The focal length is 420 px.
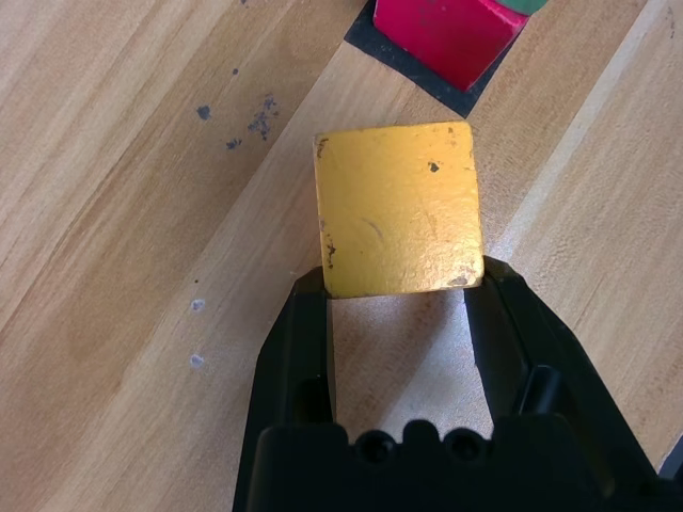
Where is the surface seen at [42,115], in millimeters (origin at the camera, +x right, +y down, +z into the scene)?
(-97, -46, 135)

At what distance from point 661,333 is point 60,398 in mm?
204

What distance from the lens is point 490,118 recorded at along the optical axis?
0.469 feet

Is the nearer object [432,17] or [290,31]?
[432,17]

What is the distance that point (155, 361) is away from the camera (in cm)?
13.6

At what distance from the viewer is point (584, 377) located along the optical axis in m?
0.076

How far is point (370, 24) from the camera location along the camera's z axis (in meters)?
0.141

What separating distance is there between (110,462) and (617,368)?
0.173 m

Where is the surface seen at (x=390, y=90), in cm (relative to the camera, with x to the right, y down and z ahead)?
(1.6, -5.7, 14.2)

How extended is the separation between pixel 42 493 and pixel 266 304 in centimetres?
9.3

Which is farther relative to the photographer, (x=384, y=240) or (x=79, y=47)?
(x=79, y=47)

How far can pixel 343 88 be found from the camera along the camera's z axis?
0.141 metres

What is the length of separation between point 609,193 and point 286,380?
13.1 centimetres

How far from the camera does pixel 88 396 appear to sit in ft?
0.442

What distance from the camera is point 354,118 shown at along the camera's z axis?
0.141 meters

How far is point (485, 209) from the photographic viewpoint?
143 mm

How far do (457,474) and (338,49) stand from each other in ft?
0.432

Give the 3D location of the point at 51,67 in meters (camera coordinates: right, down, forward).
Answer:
(-0.094, -0.062, 0.135)

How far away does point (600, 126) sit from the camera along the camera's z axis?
145 millimetres

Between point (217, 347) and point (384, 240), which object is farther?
point (217, 347)

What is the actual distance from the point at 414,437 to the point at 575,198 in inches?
4.66
